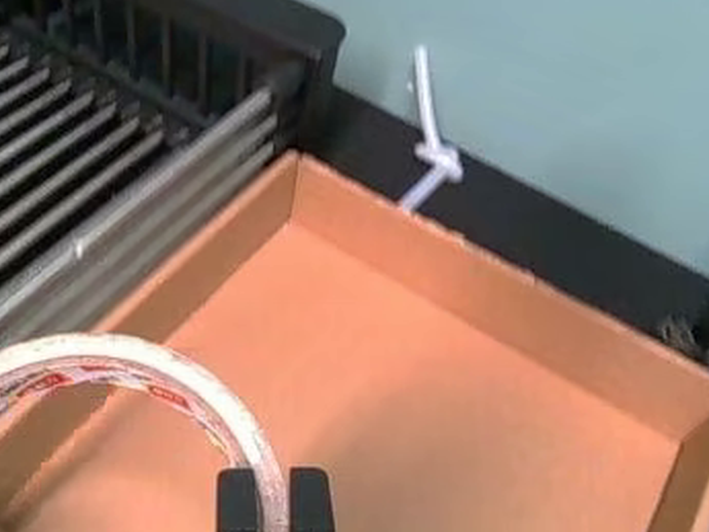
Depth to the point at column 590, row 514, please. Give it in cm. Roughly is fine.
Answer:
31 cm.
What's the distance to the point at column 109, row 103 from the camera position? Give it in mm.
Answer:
403 mm.
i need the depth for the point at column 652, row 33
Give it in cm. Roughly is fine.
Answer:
35 cm.
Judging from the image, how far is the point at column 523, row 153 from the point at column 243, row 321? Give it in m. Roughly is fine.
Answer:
0.17 m.
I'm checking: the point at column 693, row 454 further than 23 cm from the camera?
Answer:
Yep.
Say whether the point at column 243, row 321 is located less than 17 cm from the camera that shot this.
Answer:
Nope.
